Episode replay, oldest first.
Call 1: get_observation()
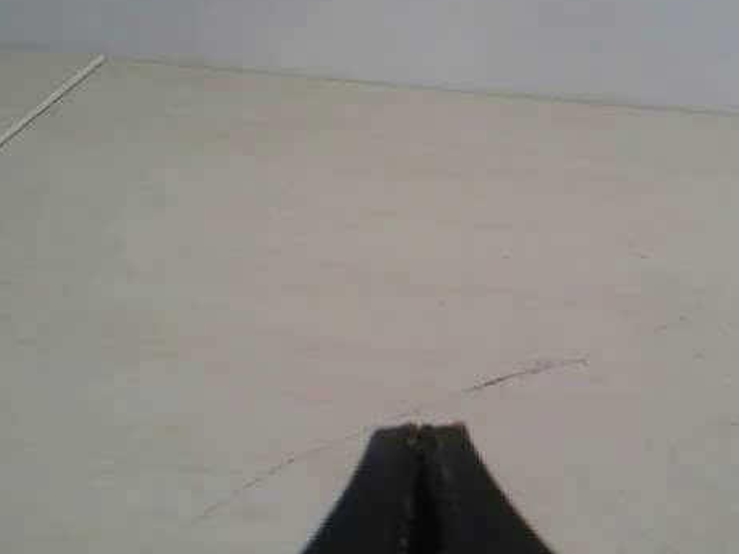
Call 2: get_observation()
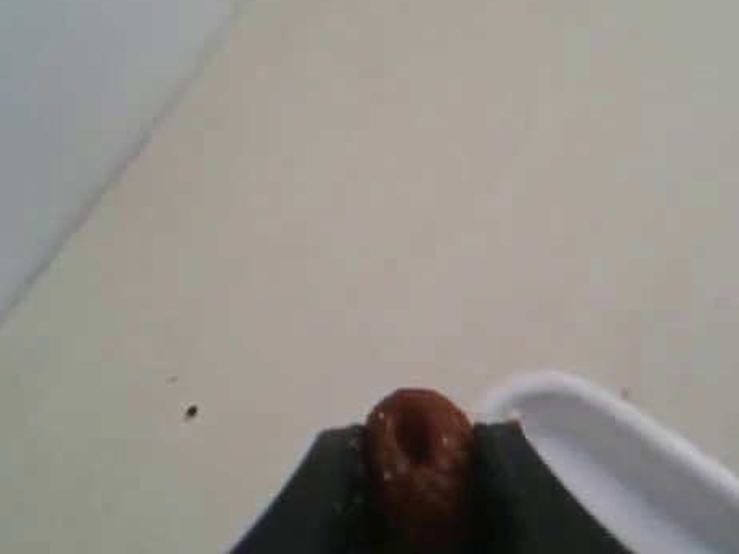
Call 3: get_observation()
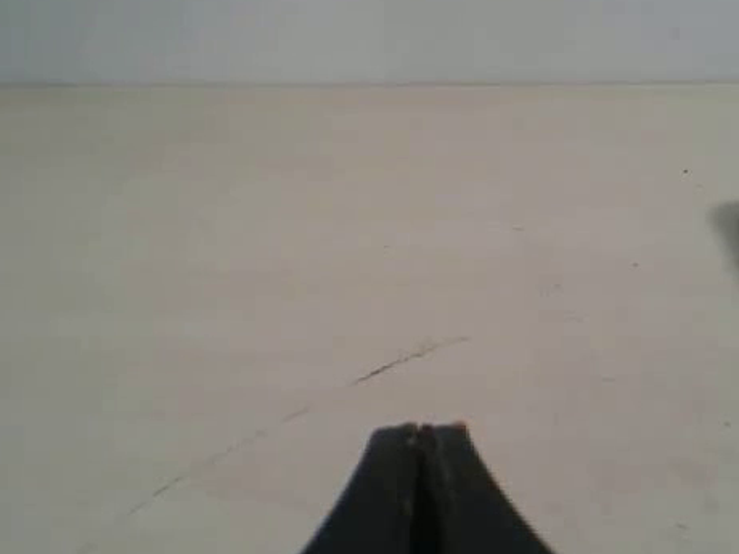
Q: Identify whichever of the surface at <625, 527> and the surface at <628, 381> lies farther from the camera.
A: The surface at <628, 381>.
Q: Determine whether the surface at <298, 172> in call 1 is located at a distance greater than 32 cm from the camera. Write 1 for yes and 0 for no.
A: 1
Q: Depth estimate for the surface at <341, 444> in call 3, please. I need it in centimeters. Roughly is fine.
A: Approx. 35 cm.
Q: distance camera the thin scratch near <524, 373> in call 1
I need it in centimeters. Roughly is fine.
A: Approx. 39 cm.
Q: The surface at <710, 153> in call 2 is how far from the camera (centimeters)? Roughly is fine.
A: Approx. 27 cm.
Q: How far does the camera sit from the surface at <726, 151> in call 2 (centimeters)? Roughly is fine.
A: Approx. 27 cm.
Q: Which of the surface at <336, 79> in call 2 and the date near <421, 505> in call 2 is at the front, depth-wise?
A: The date near <421, 505> in call 2.
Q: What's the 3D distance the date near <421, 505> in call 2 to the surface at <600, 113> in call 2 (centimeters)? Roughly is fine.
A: Approx. 22 cm.
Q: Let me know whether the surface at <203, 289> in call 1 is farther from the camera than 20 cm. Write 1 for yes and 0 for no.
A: 1
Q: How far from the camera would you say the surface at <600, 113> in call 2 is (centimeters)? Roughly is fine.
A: Approx. 29 cm.
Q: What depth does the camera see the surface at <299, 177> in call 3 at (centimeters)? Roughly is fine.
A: Approx. 55 cm.
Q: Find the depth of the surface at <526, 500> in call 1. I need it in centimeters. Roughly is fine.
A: Approx. 32 cm.
